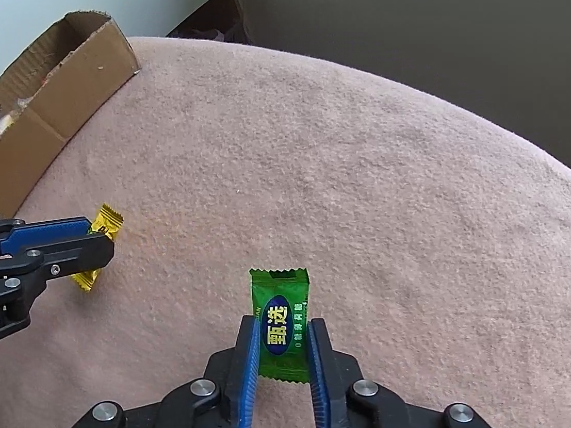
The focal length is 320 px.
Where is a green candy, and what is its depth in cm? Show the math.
Location: (278, 291)
Edges: (279, 271), (280, 379)
Apparent size = sqrt((280 - 279)^2 + (379 - 271)^2) = 108 px
Actual size: about 4.3 cm
Distance = focal length * actual size / apparent size = 320 * 4.3 / 108 = 12.7 cm
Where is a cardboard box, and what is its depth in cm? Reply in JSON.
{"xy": [80, 61], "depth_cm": 18.6}
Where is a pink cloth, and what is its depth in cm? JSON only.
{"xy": [476, 273], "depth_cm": 13.9}
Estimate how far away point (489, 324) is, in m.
0.13
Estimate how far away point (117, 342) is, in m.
0.16
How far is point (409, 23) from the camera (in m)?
0.47
